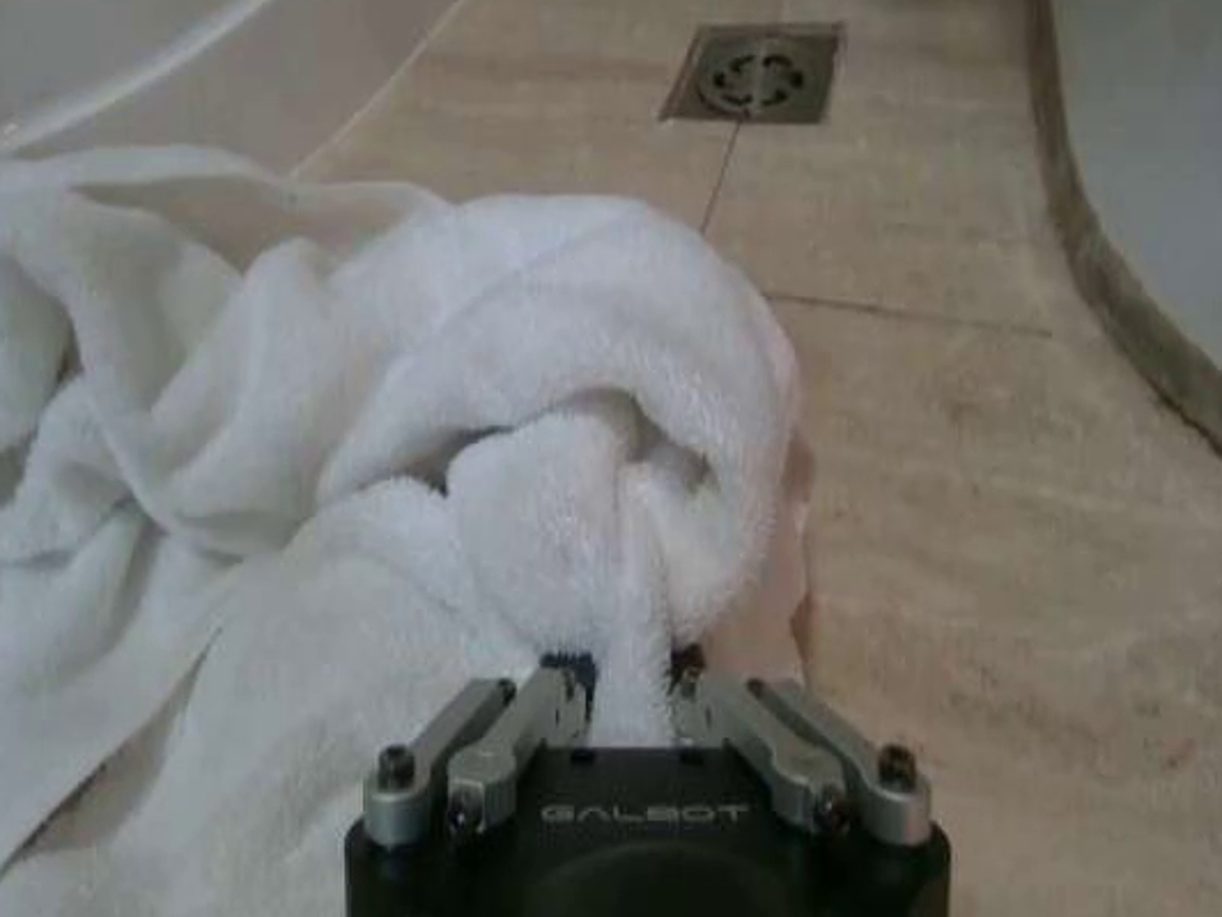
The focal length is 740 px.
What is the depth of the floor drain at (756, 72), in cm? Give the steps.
Real size ≈ 10.0 cm
Edge pixels: (682, 70), (831, 75)
Size in the image = √((831 - 682)² + (75 - 70)²) = 149 px
Distance = focal length × real size / size in the image = 740 × 10.0 / 149 = 49.7 cm
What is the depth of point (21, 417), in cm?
30.2
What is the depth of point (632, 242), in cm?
24.3
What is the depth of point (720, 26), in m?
0.55
